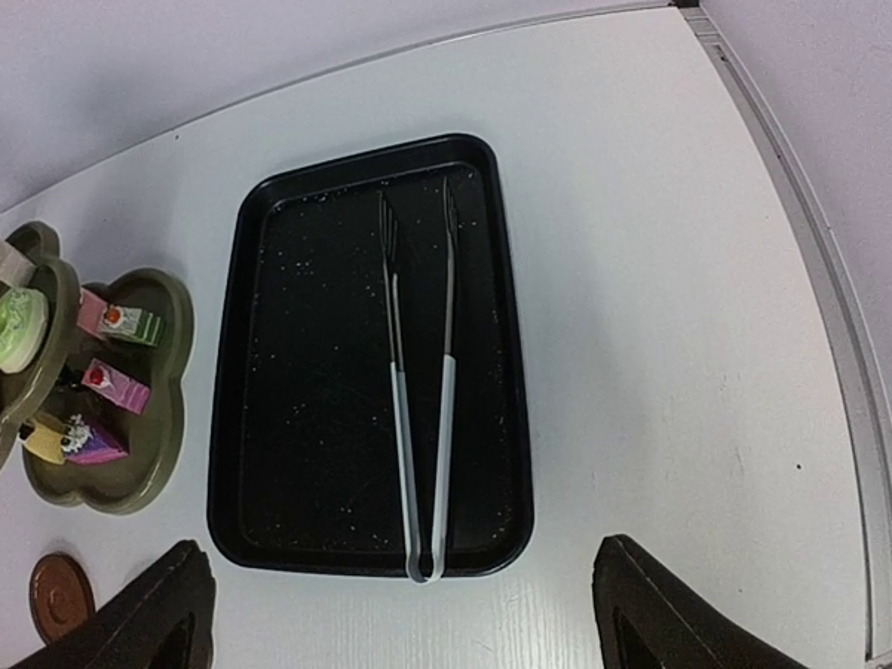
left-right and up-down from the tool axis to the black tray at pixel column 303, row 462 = 75 mm to the left, then 176 mm down
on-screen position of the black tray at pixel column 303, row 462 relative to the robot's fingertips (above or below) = above
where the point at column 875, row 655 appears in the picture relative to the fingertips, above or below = below
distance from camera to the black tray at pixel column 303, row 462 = 370 mm
